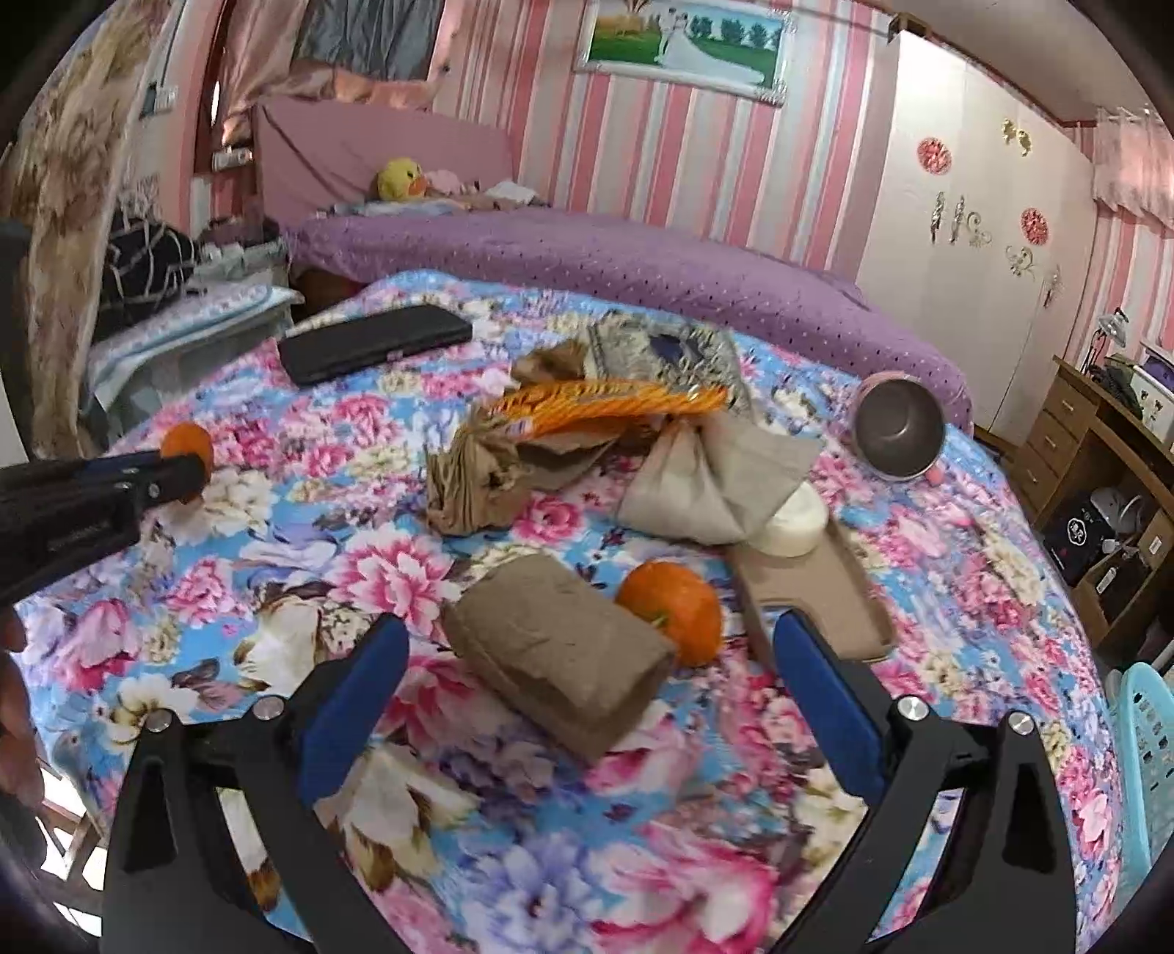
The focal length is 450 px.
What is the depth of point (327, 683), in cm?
7.0
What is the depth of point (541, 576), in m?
0.128
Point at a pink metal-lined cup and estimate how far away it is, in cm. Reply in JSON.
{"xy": [899, 434], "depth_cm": 29.3}
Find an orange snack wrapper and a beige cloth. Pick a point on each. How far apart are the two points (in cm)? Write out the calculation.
Orange snack wrapper: pixel (610, 402), depth ≈ 21.0 cm
Beige cloth: pixel (709, 481), depth ≈ 19.6 cm
Offset in the image plane ≈ 5.7 cm
Depth offset = 21.0 - 19.6 = 1.4 cm
Distance = √(offset in the image plane² + depth offset²) = √(5.7² + 1.4²) = 5.9 cm
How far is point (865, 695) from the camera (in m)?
0.068
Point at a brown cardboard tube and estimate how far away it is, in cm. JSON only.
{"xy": [562, 654], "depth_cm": 10.6}
